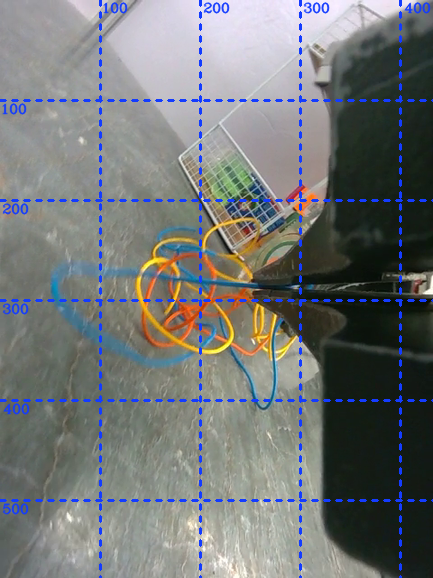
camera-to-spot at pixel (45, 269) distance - 14 cm
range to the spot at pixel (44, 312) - 12 cm
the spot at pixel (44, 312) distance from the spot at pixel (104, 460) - 5 cm
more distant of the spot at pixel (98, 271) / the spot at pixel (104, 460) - the spot at pixel (98, 271)
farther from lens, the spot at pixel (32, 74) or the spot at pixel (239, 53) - the spot at pixel (239, 53)
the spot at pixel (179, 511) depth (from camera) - 12 cm
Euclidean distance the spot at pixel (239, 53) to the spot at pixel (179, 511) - 79 cm
